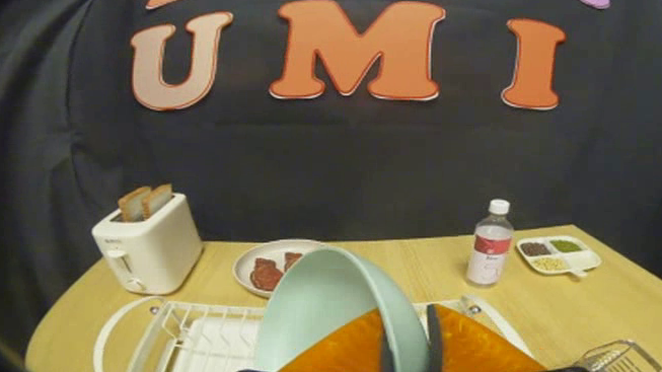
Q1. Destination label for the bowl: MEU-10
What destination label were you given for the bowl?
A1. The destination label for the bowl is MEU-10.

Q2. What's the distance to the rack at (191,347) from the camera position in centimeters? Just the number.
A2. 38.3

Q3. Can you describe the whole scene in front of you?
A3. I see a light wooden table set against a dark cloth backdrop with large letters on it. On the table are a toaster holding bread, a plate of dark reddish food, a clear bottle with a label, and a small divided dish. Close to me, my orange and black gripper is at a pale green bowl over a dish rack.

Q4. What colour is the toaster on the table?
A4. The toaster is white.

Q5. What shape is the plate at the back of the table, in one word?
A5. Round

